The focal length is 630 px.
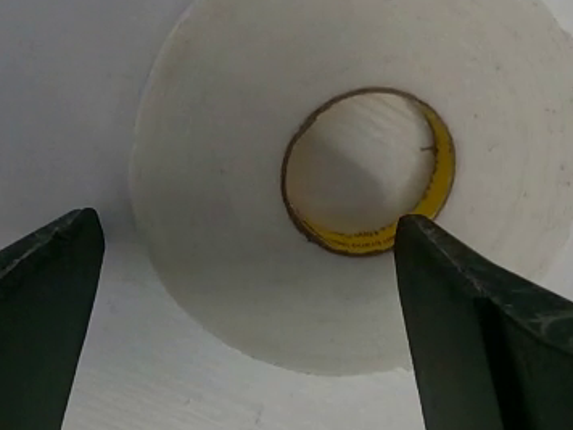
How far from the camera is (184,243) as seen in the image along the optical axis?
15.1cm

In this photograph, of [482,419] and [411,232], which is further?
[411,232]

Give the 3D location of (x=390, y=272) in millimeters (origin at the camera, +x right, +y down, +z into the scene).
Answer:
(26, 14, 162)

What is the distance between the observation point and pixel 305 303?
16.1cm

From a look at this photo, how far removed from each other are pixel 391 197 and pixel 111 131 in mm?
68

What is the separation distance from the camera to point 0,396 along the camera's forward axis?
0.324 ft

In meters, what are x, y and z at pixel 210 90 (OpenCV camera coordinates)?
(-0.017, -0.027, 0.137)

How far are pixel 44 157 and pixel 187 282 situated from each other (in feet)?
0.147

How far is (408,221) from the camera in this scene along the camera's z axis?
141 millimetres

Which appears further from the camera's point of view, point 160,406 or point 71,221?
point 160,406

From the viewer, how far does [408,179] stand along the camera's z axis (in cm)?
15.4

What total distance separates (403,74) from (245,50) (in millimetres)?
36

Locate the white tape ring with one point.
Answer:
[234,136]

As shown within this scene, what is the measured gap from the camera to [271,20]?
0.435ft

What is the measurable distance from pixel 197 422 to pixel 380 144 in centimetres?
9.2

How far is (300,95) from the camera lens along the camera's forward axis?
140 millimetres

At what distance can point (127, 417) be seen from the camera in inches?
6.85

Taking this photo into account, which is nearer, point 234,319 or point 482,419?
point 482,419
